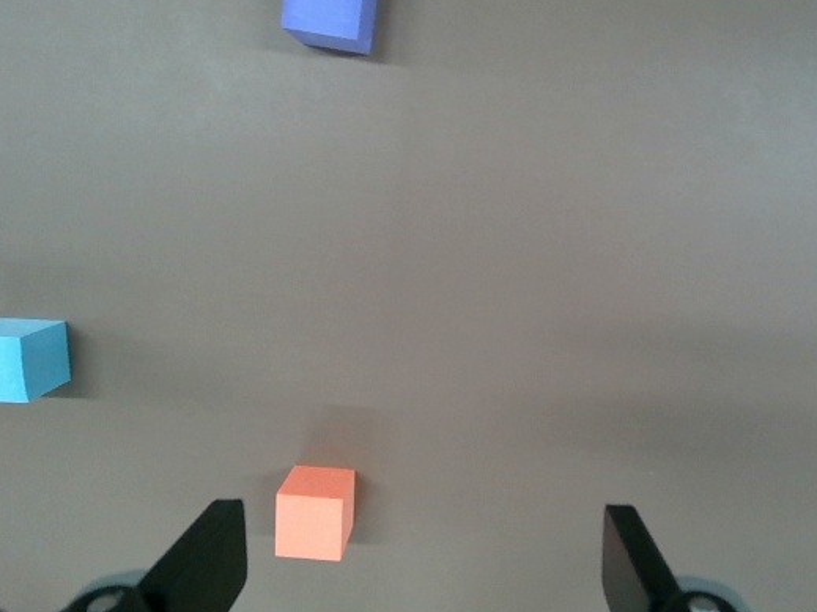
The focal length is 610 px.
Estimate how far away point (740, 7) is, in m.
0.519
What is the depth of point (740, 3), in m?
0.519
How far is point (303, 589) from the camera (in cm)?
62.8
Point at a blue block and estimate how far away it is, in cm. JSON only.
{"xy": [16, 361], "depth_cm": 51.8}
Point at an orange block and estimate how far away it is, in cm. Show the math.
Position in the image: (317, 494)
Edges: (311, 558), (317, 468)
Apparent size = √((317 - 311)² + (558 - 468)²) = 90 px
Actual size ≈ 8.0 cm
Depth = focal length · actual size / apparent size = 610 · 8.0 / 90 = 54.2 cm
